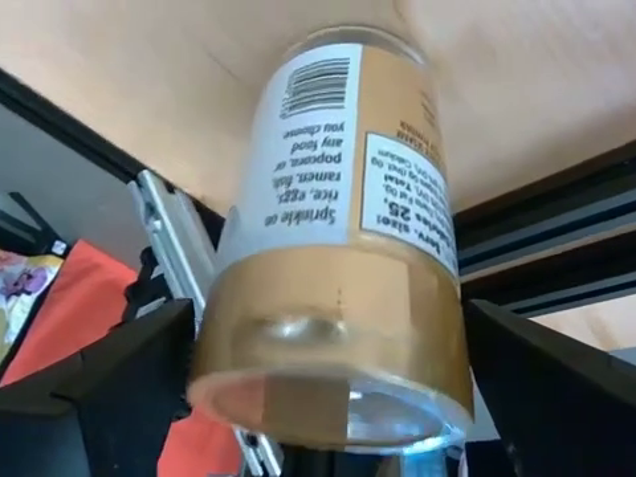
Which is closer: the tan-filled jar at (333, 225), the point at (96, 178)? tan-filled jar at (333, 225)
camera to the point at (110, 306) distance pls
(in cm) 168.1
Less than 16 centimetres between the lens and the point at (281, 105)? yes
